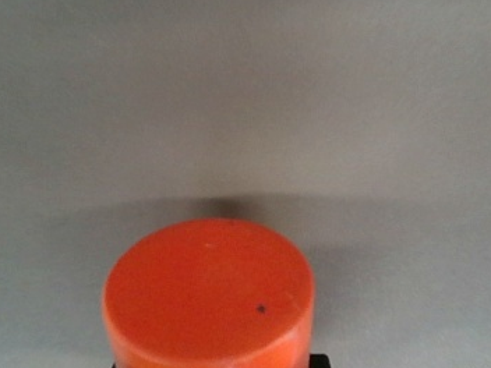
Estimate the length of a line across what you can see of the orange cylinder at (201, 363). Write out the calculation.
Real size ≈ 4.1 cm
Edge pixels: (116, 363), (307, 363)
Size in the image = 307 - 116 = 191 px
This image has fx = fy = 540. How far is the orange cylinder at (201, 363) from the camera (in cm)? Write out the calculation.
Distance from the camera = focal length · real size / size in the image = 540 · 4.1 / 191 = 11.6 cm
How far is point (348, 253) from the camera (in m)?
0.163
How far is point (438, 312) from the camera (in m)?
0.179
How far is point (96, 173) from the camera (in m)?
0.144
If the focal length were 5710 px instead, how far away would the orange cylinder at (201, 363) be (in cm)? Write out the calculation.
Distance from the camera = focal length · real size / size in the image = 5710 · 4.1 / 191 = 122.6 cm
